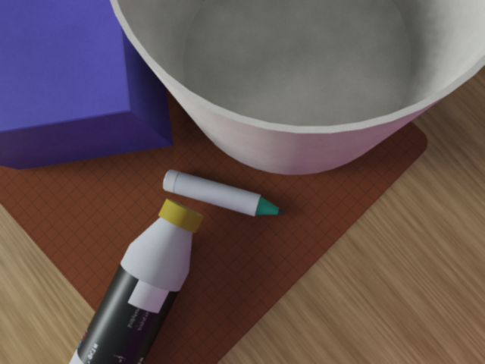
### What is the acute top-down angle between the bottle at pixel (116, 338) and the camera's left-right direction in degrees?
64°

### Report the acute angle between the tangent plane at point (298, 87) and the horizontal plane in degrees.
0°

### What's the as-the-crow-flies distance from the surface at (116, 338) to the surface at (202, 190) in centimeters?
12 centimetres

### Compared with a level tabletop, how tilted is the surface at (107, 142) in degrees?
90°

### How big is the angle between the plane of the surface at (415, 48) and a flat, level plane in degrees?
89°

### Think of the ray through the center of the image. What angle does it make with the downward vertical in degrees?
8°

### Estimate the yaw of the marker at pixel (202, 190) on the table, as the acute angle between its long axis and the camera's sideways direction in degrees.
16°

